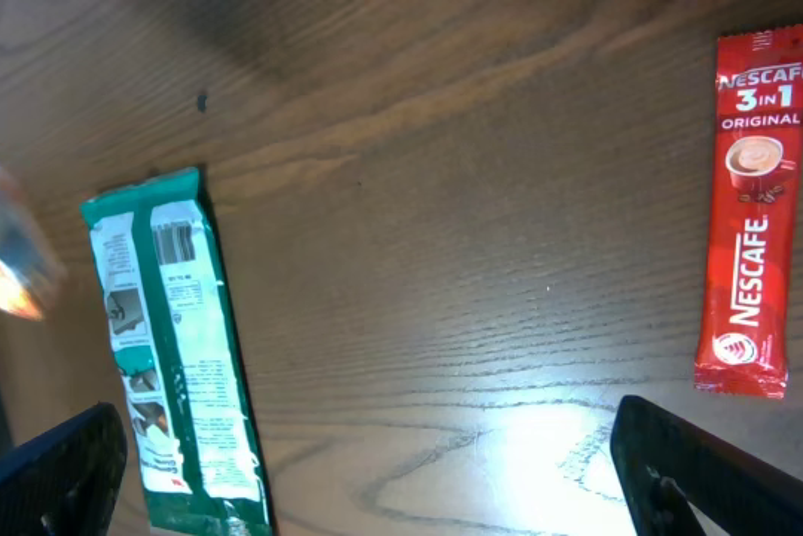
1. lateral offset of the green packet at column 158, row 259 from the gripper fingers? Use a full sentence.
The lateral move that lines the hand up with the green packet is 16.0 centimeters to the left.
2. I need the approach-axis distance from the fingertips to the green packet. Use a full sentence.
The forward distance from the fingertips along the gripper's axis to the green packet is 27.3 centimeters.
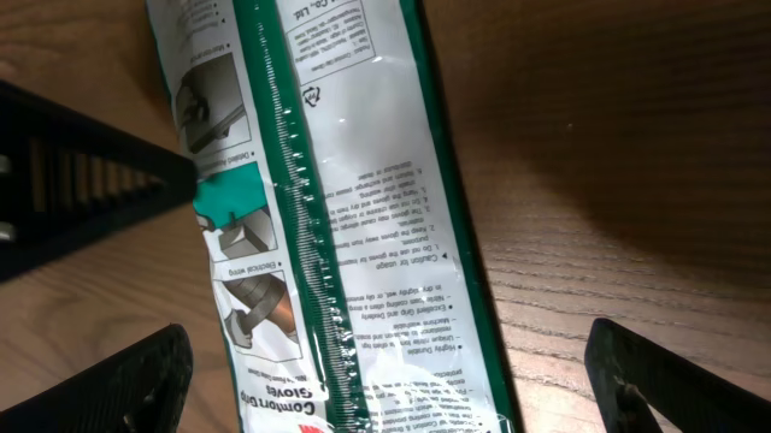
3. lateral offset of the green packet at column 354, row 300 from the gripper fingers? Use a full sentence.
The lateral move that lines the hand up with the green packet is 1.1 centimeters to the left.
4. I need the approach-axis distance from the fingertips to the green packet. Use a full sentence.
The forward distance from the fingertips along the gripper's axis to the green packet is 5.4 centimeters.
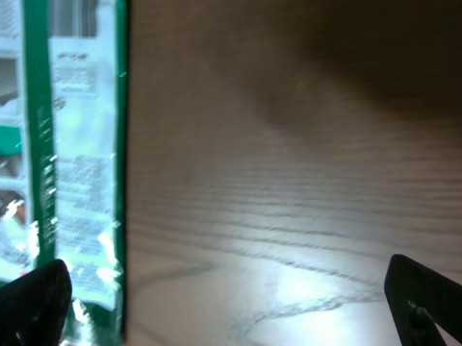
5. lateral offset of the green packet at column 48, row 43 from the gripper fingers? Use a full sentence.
The lateral move that lines the hand up with the green packet is 11.8 centimeters to the left.
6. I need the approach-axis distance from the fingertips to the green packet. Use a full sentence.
The forward distance from the fingertips along the gripper's axis to the green packet is 15.3 centimeters.
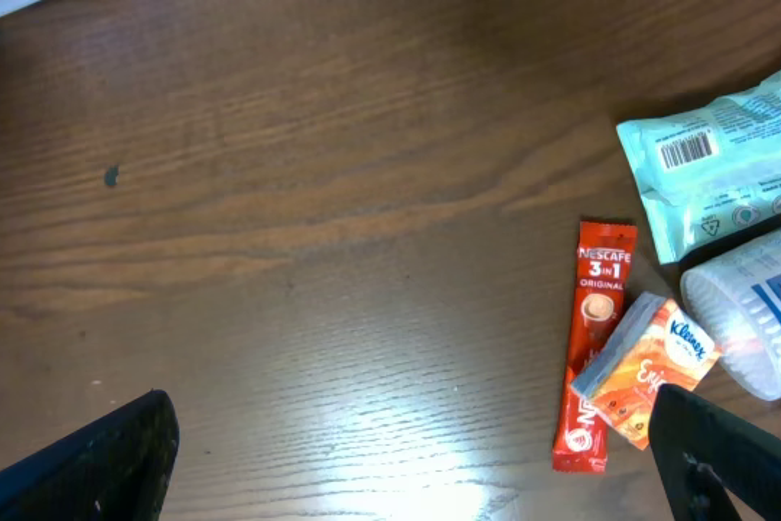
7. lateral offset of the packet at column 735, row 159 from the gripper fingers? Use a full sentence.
The lateral move that lines the hand up with the packet at column 735, row 159 is 17.9 centimeters to the right.
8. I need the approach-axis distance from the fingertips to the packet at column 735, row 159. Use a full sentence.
The forward distance from the fingertips along the gripper's axis to the packet at column 735, row 159 is 18.2 centimeters.
